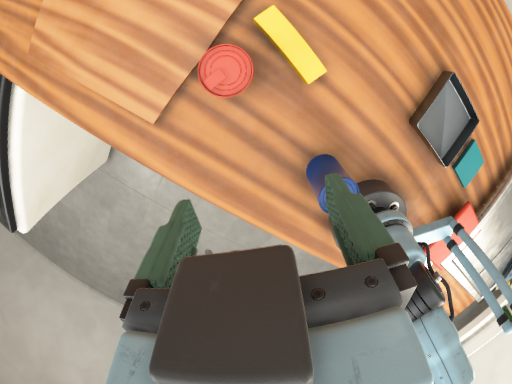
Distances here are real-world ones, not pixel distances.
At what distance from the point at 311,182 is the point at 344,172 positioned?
57mm

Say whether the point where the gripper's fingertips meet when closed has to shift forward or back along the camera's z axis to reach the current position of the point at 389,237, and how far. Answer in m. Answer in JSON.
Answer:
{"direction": "back", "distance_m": 0.072}

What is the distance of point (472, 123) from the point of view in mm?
296

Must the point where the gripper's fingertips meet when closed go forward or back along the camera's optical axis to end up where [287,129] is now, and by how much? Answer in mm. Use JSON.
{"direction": "forward", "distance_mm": 182}

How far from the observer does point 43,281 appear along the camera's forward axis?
5.688 ft

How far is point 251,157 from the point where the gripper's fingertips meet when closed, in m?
0.216

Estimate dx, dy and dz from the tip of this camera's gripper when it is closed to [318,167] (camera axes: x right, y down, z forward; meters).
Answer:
(0.093, -0.046, 0.175)

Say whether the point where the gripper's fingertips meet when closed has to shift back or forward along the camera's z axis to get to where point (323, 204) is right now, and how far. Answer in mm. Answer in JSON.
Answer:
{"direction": "forward", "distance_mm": 150}

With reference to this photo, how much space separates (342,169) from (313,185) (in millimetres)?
50

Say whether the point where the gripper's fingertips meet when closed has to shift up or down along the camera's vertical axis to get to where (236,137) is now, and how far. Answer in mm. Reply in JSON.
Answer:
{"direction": "up", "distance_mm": 94}

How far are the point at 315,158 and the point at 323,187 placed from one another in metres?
0.085

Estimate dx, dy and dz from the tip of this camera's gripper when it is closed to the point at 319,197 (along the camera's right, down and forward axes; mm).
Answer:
(84, -1, 140)

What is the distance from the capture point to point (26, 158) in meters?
0.488

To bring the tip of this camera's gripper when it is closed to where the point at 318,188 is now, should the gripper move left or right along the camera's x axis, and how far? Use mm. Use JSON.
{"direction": "right", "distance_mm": 85}

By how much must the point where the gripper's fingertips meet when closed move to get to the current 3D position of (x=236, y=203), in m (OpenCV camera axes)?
(-0.038, 0.013, 0.251)

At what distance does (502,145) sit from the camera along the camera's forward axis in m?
0.328

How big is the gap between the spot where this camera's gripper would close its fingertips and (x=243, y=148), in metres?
0.214

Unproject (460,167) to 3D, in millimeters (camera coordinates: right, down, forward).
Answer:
(457, -55, 352)

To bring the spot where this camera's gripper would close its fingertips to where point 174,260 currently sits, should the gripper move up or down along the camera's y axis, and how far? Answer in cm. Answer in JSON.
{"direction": "down", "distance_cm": 3.0}

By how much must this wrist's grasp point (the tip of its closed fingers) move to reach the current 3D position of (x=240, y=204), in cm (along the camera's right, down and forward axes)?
(-3.1, 1.5, 25.2)
